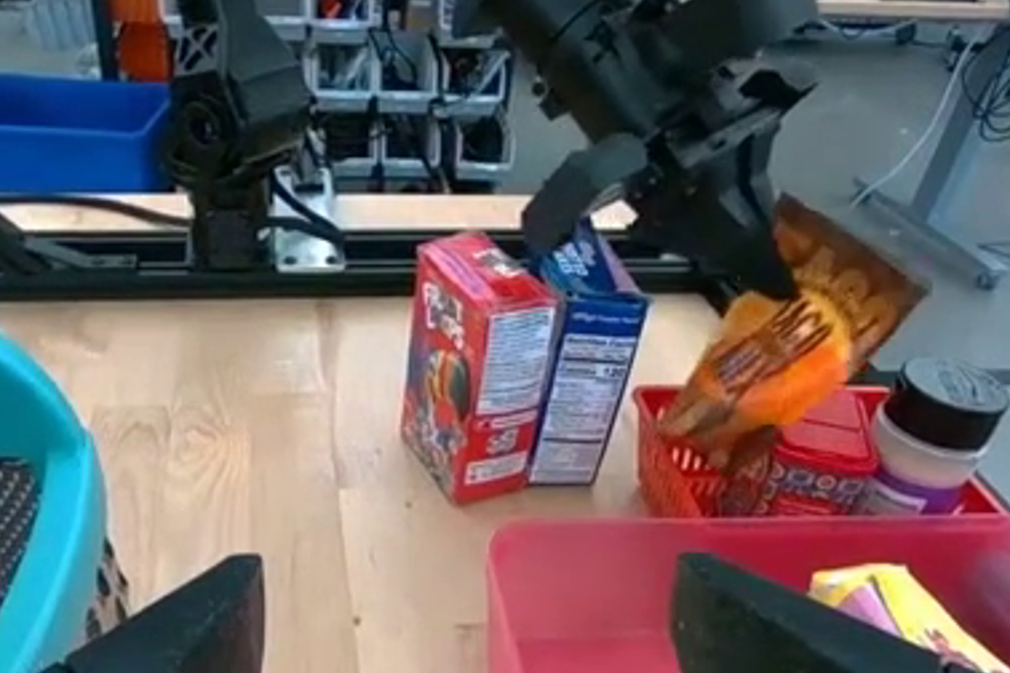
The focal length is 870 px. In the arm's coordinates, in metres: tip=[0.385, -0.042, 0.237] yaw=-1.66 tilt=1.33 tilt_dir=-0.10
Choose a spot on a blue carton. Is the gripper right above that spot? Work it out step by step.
Blue carton: at (597, 356)
Going straight down, the gripper lands: below the picture
Offset right in the picture ≈ 0.102 m
Offset up in the picture ≈ 0.295 m
Picture right, in the arm's axes = (cos(yaw), sin(yaw)) = (cos(-1.66), sin(-1.66)) = (-0.089, -0.996)
Picture up, in the arm's axes = (-sin(yaw), cos(yaw)) = (0.996, -0.089)
Move = offset right × picture right + offset up × picture up = 0.102 × (-0.089, -0.996) + 0.295 × (0.996, -0.089) = (0.285, -0.128) m
Target = tip + move = (0.385, -0.042) + (0.285, -0.128) = (0.670, -0.170) m
Distance to move = √(0.285² + (-0.128)²) = 0.312 m
Lined up (within 0.02 m)? 0.312 ≥ 0.02, so no
